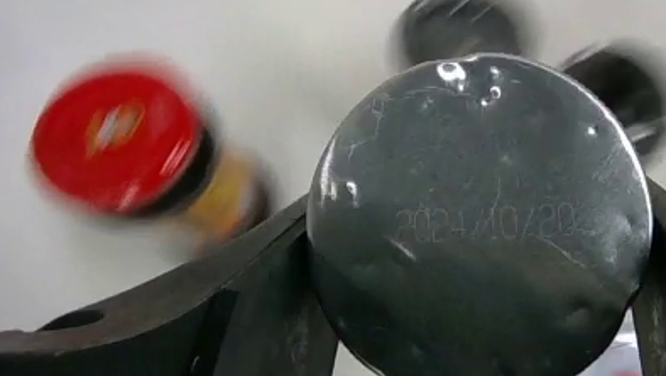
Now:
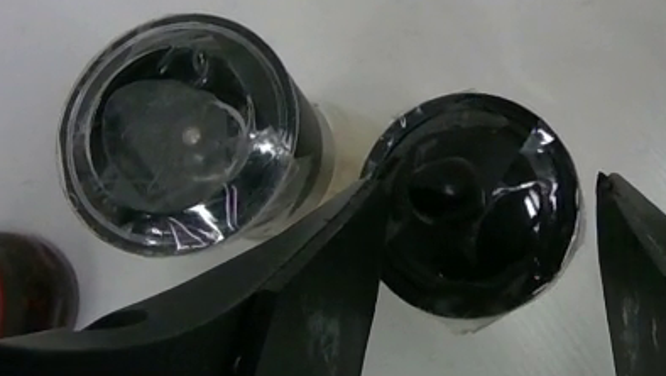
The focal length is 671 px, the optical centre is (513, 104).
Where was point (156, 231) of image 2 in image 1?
moved
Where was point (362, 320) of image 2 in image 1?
on the gripper
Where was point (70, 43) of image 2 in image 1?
[259, 26]
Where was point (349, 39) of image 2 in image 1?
hidden
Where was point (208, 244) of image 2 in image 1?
moved
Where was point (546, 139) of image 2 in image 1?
moved
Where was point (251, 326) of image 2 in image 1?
on the gripper
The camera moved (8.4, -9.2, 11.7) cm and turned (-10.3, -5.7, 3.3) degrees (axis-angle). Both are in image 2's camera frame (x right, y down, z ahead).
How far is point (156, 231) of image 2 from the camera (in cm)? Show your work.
In image 1: it moved, so can't triangulate
Depth ~ 16.1 cm
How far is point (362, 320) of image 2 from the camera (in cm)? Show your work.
In image 1: it moves with the camera, so can't triangulate
Depth ~ 12.9 cm
